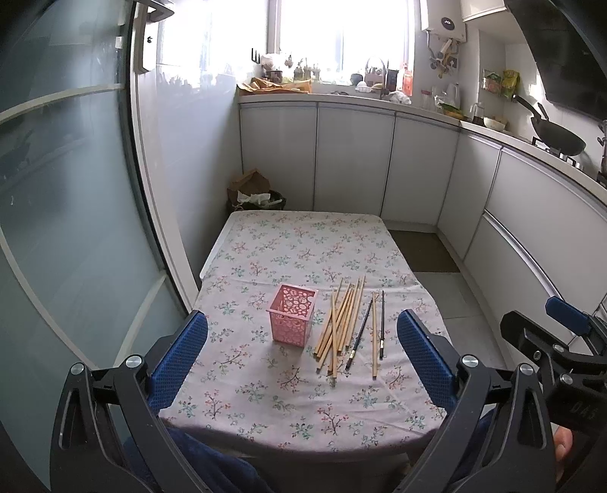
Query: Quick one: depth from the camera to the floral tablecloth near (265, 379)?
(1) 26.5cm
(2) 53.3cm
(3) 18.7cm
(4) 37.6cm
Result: (4) 37.6cm
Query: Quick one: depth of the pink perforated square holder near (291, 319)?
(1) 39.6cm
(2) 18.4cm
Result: (1) 39.6cm
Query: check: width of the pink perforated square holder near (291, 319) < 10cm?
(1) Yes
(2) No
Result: (1) Yes
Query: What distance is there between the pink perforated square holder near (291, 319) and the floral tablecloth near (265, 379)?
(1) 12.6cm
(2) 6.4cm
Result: (1) 12.6cm
